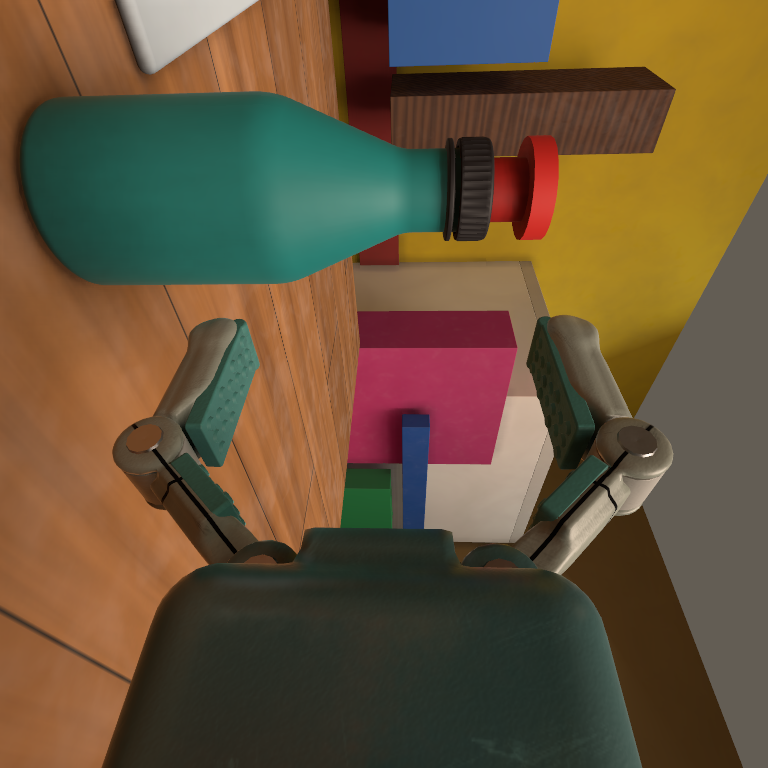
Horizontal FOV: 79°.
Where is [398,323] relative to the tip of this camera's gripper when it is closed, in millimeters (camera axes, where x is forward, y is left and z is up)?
(1177, -38, 156)

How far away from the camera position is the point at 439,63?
3.604 feet

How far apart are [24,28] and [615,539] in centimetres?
239.5

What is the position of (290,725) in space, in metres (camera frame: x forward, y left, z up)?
(0.048, 0.010, -0.035)

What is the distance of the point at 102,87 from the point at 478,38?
3.798 feet

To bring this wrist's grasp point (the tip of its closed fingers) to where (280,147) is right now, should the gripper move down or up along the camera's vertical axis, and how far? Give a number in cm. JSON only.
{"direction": "up", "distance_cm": 5.5}

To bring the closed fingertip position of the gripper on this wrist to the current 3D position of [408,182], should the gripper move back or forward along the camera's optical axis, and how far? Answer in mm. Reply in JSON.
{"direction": "forward", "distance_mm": 26}

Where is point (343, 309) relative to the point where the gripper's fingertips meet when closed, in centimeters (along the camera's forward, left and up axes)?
(72.0, 7.4, 12.2)

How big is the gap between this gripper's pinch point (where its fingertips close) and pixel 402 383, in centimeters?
120.2

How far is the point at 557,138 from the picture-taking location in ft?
4.050

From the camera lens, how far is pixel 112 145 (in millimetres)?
132

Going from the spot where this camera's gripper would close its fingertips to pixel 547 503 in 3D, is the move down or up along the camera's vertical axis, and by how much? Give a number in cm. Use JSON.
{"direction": "down", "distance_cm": 3.2}

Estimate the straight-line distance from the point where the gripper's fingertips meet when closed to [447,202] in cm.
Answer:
5.5

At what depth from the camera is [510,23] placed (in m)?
1.040

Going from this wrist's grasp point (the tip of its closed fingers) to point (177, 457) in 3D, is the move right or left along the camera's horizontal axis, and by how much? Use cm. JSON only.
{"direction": "left", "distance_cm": 4.1}

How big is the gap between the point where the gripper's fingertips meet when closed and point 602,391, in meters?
0.051

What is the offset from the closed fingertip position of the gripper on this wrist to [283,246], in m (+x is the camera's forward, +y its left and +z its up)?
(0.024, 0.032, 0.030)

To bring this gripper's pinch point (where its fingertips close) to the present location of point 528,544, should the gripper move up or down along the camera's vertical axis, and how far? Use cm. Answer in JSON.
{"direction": "down", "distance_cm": 3.8}

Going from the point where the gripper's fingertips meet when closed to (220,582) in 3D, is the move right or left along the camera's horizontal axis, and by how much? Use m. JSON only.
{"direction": "left", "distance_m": 0.022}

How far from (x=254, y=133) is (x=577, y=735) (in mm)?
146
